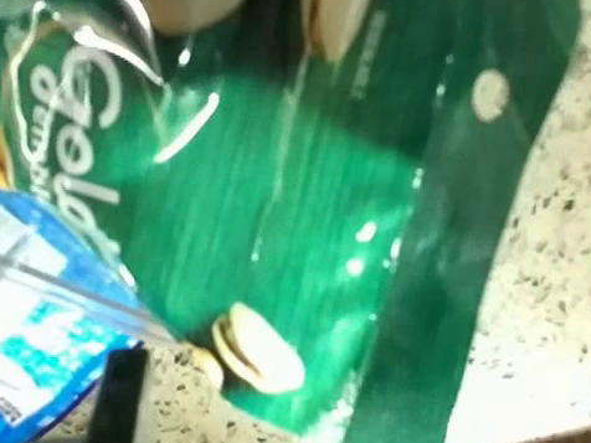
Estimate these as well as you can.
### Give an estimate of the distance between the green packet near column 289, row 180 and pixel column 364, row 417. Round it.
~4 centimetres

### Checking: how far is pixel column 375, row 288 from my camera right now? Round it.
~15 centimetres

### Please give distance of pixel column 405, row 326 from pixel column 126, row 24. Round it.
~7 centimetres

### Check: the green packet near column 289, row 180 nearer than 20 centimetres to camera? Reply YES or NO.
YES

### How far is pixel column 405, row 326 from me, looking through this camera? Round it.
~15 centimetres

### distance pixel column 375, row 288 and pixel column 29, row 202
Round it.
~7 centimetres

